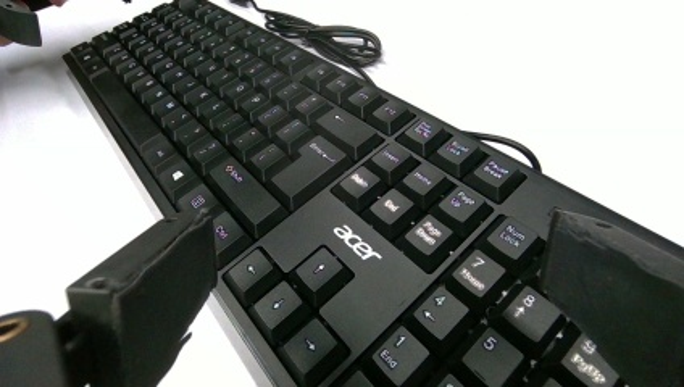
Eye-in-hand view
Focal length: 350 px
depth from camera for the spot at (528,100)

19.3 cm

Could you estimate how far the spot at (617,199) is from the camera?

14.7 cm

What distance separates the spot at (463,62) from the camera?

22.4 cm

